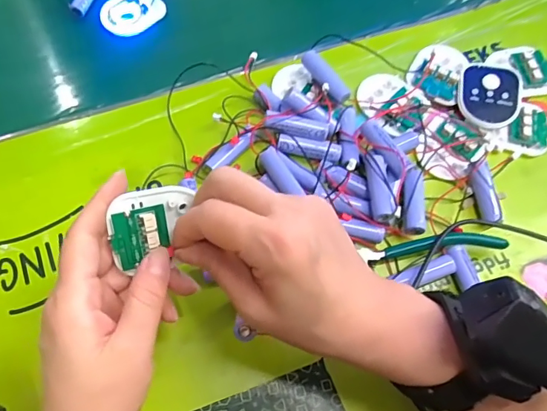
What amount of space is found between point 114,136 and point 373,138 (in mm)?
205

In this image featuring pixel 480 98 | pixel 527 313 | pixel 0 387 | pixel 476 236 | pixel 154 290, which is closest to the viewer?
pixel 527 313

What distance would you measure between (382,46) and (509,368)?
302mm

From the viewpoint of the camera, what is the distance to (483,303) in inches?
8.60

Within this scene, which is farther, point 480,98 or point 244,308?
point 480,98

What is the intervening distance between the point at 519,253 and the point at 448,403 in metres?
0.165

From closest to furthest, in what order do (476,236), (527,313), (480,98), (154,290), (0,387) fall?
(527,313), (154,290), (0,387), (476,236), (480,98)

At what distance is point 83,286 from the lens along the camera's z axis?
218 mm

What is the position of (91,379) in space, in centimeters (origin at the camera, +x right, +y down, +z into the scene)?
(-8.5, 8.1, 20.7)

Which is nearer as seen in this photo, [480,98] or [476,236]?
[476,236]

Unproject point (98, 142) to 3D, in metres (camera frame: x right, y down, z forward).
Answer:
(-0.143, -0.051, 0.367)

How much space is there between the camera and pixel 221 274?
0.241 meters

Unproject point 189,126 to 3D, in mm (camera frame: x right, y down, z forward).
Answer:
(-70, -64, 373)

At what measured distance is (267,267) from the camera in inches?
8.36

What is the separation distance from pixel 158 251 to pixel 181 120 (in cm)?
16.1

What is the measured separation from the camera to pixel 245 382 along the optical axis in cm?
30.3

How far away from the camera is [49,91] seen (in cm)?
68.0

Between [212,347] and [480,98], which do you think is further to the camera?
[480,98]

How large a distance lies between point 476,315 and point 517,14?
0.362m

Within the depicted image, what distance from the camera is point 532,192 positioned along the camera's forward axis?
1.292ft

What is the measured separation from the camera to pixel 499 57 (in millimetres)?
438

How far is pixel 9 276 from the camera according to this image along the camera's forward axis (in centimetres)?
31.1
